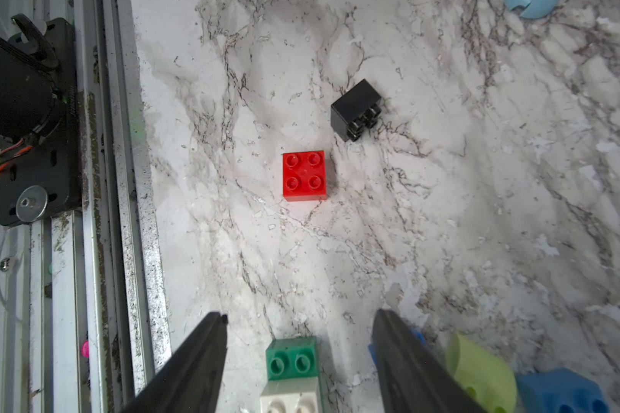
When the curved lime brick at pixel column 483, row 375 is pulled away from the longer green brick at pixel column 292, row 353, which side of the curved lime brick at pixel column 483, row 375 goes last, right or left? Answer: left
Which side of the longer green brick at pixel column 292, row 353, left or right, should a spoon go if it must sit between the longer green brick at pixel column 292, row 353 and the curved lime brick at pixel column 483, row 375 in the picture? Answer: right
